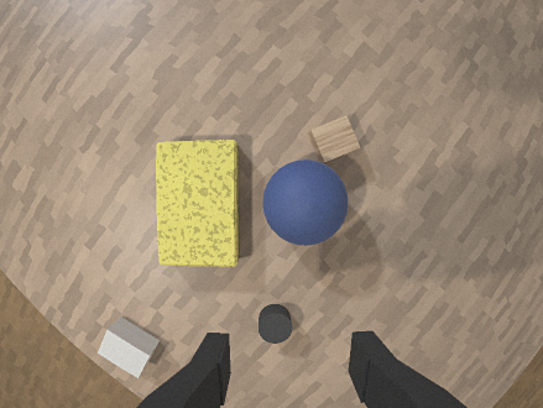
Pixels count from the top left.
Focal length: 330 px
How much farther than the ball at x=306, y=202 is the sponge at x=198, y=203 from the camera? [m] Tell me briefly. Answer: by 0.037 m
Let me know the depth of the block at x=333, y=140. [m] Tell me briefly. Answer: Roughly 0.260 m from the viewpoint.
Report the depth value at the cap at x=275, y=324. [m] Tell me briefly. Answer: Approximately 0.269 m.
